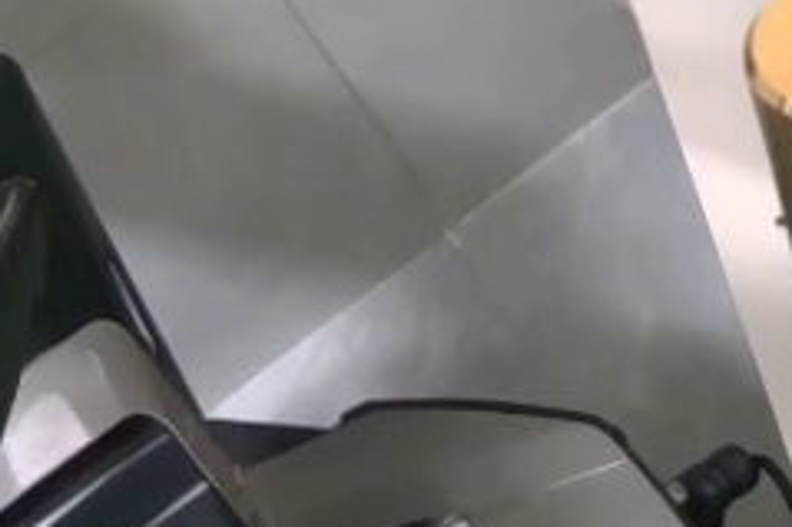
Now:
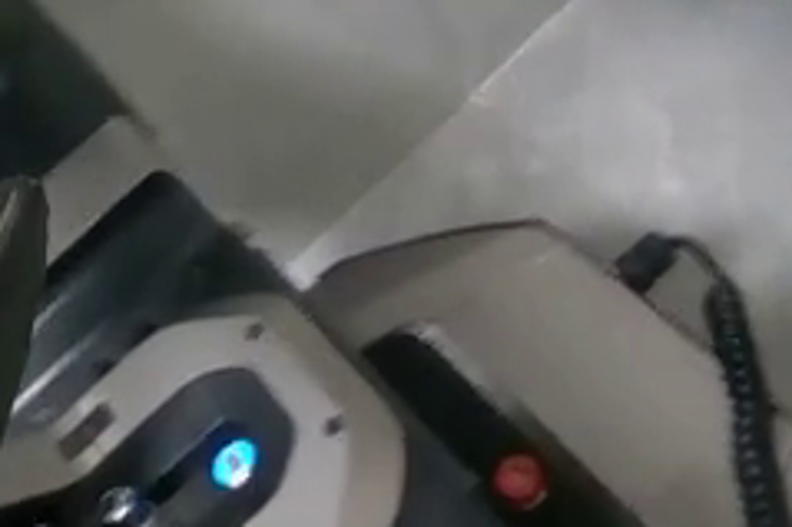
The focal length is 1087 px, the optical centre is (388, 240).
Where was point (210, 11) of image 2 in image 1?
[277, 84]
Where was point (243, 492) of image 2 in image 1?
out of view
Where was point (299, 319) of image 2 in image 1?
out of view
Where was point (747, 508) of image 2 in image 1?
out of view
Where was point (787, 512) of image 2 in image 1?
out of view
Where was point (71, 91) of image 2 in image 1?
[69, 272]
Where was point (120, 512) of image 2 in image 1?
out of view
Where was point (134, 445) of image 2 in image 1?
out of view
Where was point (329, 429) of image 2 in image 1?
out of view
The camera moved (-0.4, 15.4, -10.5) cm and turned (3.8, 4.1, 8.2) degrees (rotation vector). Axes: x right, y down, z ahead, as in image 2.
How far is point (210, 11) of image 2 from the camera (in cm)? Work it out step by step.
Same point in image 1: (277, 84)
Lens distortion: small
With the camera's turn undone = (277, 84) rotated by (-3.8, -4.1, -8.2) degrees = (183, 179)
Shift in y = 179 - 11 = 168 px
Pixels from centre = 179 - 240 = -61 px
Depth = (focal length * move down - pixels from centre * move ahead) / shift = (1087 * 15.4 - (-61) * (-10.5)) / 168 = (16739.8 - 640.5) / 168 = 16099.3 / 168 = 95.8 cm
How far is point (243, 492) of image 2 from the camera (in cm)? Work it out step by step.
Same point in image 1: out of view, so can't triangulate
Depth by eye ~ 43.8 cm
